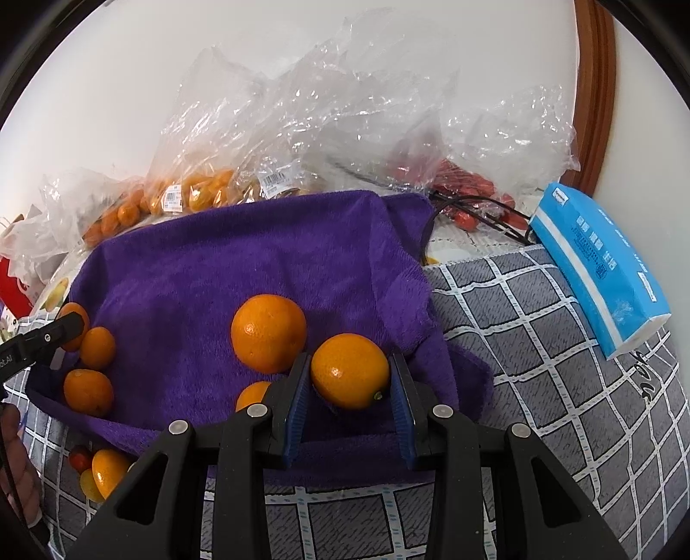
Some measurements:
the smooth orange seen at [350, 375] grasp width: 3.1 cm
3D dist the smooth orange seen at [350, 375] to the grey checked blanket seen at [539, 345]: 13.4 cm
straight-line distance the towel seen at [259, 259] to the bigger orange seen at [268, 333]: 10.8 cm
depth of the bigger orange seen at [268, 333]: 12.2 cm
